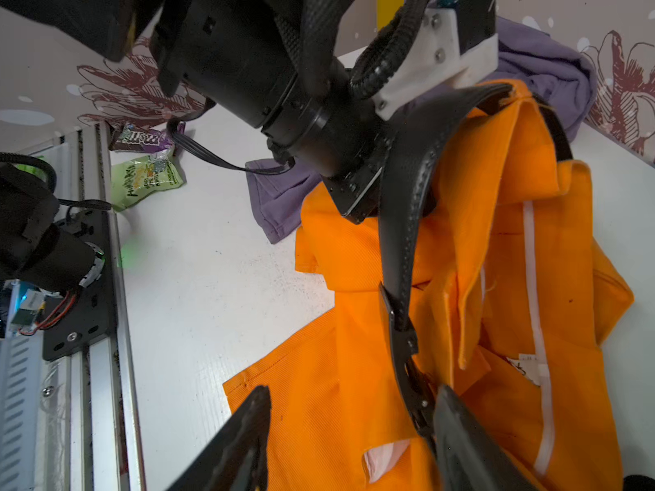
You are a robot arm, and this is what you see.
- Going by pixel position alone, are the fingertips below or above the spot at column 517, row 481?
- Above.
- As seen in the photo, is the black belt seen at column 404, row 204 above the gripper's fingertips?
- Yes.
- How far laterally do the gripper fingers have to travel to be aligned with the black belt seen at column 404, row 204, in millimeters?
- Right: 23 mm.
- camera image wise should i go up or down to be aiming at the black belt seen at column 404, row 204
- Up.
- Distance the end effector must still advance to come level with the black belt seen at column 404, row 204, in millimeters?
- Approximately 59 mm.
